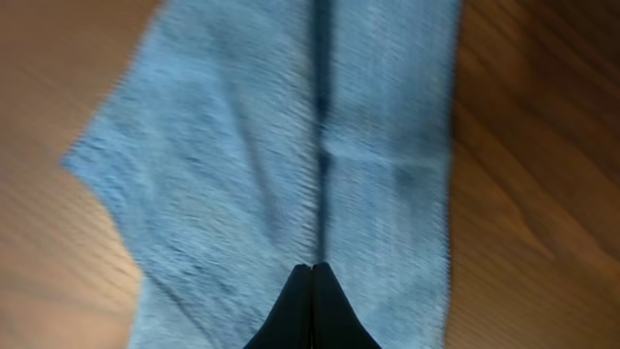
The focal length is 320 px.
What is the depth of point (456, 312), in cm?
18.4
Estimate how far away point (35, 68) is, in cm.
15.9
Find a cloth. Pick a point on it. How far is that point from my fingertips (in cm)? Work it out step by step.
Where the fingertips would meet: pixel (306, 288), depth ≈ 9.5 cm
Cloth: pixel (259, 155), depth ≈ 16.3 cm
Forward = object depth - fingertip depth = 16.3 - 9.5 = 6.8 cm
Right of the fingertips ≈ -2.5 cm
Down from the fingertips ≈ -4.4 cm
Total distance = √(forward² + right² + down²) = √(6.8² + (-2.5)² + (-4.4)²) = 8.5 cm
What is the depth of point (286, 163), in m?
0.16
